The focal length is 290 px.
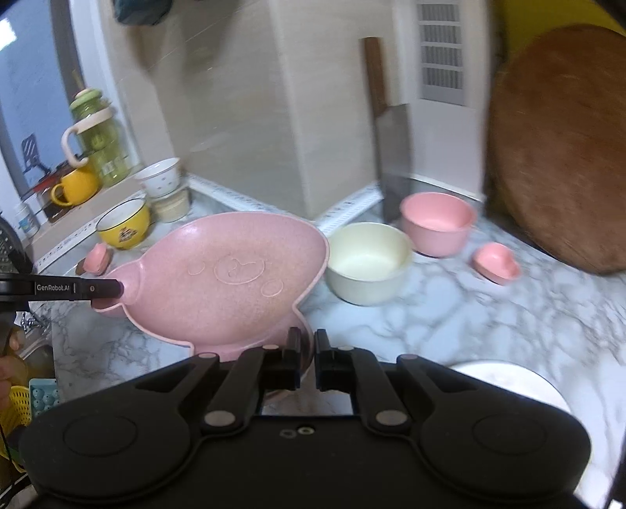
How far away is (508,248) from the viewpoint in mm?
352

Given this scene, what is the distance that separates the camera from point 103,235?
1.612ft

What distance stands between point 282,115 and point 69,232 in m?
0.579

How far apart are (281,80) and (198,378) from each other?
29.3 cm

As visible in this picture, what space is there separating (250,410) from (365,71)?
15.81 inches

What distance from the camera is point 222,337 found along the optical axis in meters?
0.183

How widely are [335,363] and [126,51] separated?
0.736m

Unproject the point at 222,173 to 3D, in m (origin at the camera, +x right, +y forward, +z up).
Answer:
(-0.151, 0.488, 0.165)

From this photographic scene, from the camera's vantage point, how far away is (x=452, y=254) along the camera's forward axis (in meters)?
0.382

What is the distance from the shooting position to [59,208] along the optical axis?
48.9cm

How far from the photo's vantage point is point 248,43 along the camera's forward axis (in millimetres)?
254

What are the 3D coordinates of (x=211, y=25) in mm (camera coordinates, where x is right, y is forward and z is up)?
(-124, 269, 315)

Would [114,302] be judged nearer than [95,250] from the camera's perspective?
Yes

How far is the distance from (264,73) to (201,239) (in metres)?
0.195

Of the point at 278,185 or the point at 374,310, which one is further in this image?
the point at 278,185

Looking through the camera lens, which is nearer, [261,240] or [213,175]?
[261,240]

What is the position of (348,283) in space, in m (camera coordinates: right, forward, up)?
(0.046, 0.317, -0.020)

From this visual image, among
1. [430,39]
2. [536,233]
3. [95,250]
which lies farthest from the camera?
[95,250]

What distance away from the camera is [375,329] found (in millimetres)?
321

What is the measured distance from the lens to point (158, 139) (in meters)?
0.588

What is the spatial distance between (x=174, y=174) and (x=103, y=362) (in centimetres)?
40.1

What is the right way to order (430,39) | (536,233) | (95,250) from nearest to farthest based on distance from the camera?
1. (430,39)
2. (536,233)
3. (95,250)

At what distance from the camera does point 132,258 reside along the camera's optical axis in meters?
0.521
